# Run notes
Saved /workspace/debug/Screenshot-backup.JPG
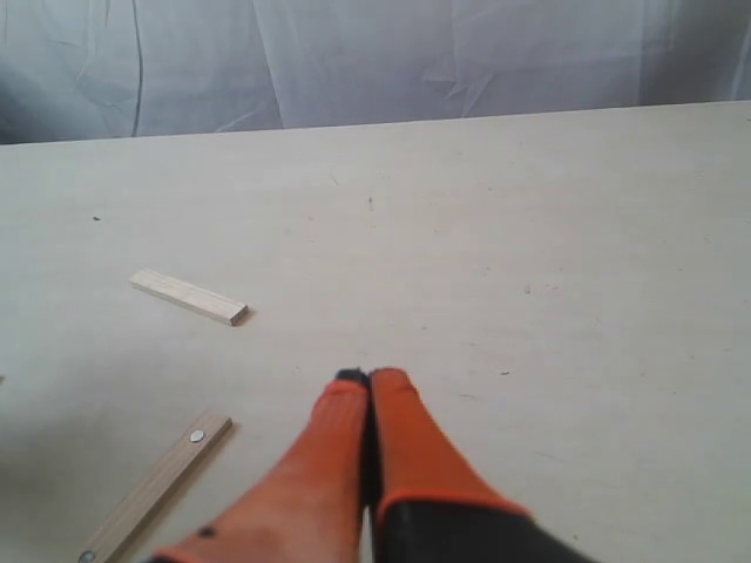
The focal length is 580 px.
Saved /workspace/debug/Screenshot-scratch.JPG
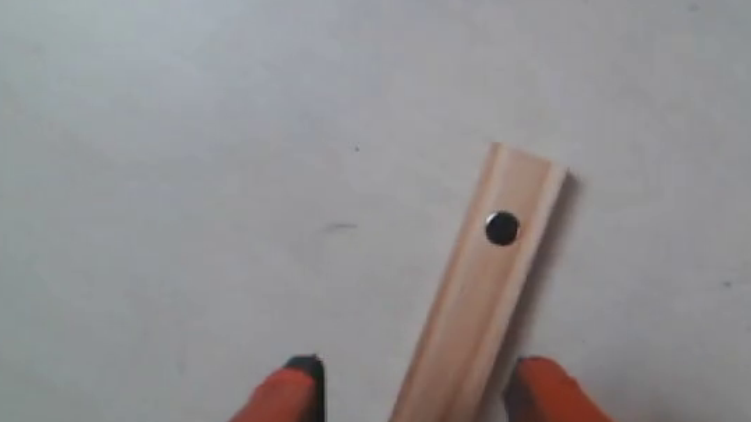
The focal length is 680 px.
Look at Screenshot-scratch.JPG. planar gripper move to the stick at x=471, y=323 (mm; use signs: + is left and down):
[-11, -1]
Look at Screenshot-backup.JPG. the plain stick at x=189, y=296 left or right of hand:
left
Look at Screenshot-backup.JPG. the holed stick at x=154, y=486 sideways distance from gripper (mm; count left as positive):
114
